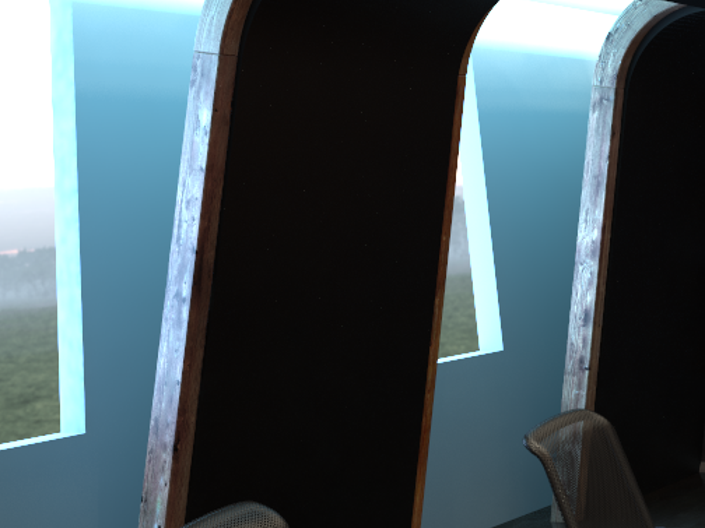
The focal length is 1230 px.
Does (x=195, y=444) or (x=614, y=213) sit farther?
(x=614, y=213)

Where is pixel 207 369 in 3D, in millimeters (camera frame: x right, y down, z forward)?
(-626, 439, 5643)

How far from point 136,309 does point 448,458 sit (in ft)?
8.41

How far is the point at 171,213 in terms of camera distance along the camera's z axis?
661 centimetres

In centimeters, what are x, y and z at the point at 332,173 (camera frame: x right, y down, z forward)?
(-10, -43, 596)

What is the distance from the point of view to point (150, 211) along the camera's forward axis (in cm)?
652

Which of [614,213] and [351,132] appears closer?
[351,132]

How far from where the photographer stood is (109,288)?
6322 mm

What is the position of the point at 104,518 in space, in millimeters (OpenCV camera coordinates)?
(-1152, 1151, 6257)

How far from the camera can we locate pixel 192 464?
572 cm

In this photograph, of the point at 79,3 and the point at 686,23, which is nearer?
the point at 79,3

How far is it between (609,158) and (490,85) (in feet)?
4.22

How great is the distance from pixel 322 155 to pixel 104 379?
4.99 feet

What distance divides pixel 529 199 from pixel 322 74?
353 centimetres

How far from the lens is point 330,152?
19.4 feet

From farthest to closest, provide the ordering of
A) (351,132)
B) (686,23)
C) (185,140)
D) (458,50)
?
(686,23), (458,50), (351,132), (185,140)

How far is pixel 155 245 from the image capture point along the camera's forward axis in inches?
257

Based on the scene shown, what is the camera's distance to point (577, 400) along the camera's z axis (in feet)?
26.6

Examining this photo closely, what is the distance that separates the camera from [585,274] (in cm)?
800

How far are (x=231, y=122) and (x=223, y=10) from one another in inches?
19.6

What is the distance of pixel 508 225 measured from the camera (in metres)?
8.76

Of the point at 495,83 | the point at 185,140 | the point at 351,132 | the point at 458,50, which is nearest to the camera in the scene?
the point at 185,140

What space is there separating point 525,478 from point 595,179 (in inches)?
82.7
